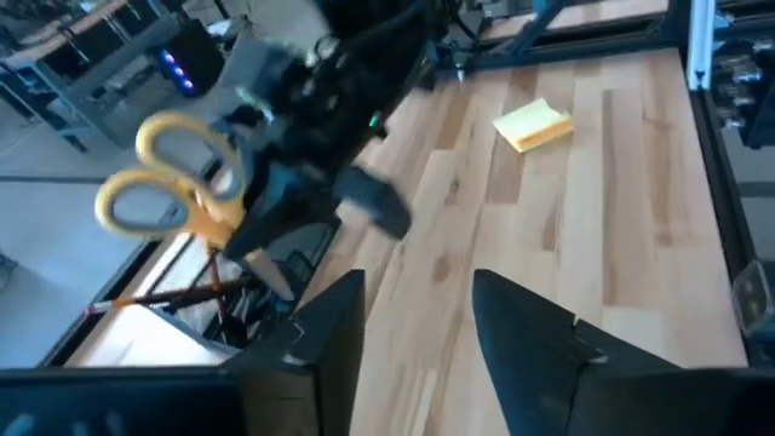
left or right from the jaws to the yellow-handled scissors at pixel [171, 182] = left
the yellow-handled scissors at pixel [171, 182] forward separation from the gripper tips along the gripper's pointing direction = 14.5 centimetres
